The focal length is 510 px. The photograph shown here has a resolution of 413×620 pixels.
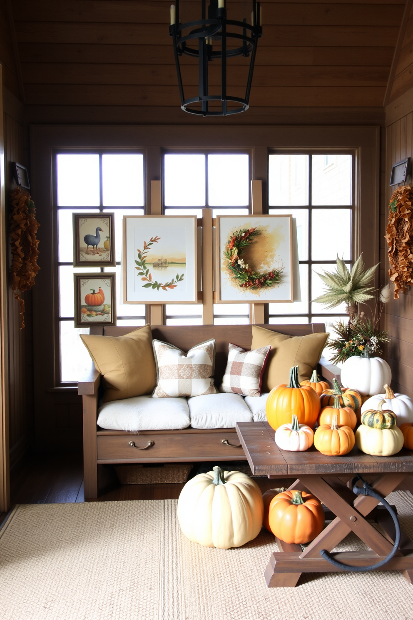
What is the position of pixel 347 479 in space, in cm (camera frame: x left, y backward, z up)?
(-80, -289, -96)

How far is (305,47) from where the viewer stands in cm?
366

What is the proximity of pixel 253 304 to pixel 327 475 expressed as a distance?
5.88ft

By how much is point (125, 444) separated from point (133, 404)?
0.79 ft

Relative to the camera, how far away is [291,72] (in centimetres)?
372

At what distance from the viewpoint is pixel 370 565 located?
85.2 inches

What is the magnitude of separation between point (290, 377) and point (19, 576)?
1.48 meters

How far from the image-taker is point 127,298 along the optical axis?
3762mm

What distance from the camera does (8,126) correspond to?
340cm

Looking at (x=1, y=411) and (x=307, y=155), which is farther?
(x=307, y=155)

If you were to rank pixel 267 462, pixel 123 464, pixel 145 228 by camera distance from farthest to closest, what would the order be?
pixel 145 228, pixel 123 464, pixel 267 462

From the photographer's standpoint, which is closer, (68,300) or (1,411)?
(1,411)

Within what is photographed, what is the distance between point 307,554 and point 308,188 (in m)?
2.69

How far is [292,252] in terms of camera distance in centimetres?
382

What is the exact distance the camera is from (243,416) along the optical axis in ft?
9.94

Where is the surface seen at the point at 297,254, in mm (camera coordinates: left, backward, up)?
(-688, -3836, 418)

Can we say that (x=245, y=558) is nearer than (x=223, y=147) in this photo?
Yes

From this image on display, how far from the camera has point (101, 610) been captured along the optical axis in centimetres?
200

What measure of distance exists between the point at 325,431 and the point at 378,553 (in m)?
0.60

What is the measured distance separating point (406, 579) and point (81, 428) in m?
2.46

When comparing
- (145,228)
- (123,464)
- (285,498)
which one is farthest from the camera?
(145,228)

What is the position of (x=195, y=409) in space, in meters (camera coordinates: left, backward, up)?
(0.07, -3.08, -0.60)

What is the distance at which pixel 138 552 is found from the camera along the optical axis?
7.86 feet
